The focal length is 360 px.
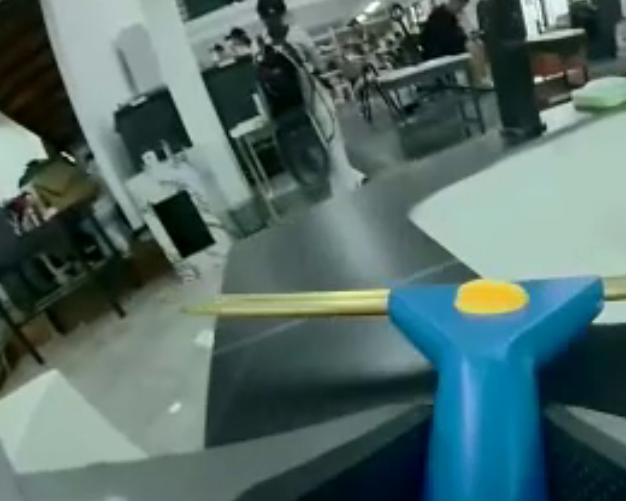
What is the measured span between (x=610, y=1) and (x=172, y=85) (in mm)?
4919

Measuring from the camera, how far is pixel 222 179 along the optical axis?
3.126 m

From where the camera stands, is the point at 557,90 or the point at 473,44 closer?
the point at 557,90

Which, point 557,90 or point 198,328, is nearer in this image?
point 198,328

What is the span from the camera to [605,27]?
3.061 meters

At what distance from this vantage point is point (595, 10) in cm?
306.9

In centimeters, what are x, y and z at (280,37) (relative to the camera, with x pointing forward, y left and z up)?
(213.2, 27.5, 124.5)

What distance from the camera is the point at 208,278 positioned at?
9.305 ft

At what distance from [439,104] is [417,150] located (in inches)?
18.53

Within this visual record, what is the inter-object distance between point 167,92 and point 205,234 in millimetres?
1226

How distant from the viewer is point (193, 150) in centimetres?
299.4

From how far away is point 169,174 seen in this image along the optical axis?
8.577ft

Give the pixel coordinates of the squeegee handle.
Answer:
(477, 449)

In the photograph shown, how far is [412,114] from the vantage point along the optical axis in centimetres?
301.9

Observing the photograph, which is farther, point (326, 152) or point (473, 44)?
point (473, 44)

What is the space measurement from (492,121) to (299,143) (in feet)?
6.532

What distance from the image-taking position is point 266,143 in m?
3.359

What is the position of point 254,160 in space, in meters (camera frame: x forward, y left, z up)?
(3.290, 0.522, 0.754)
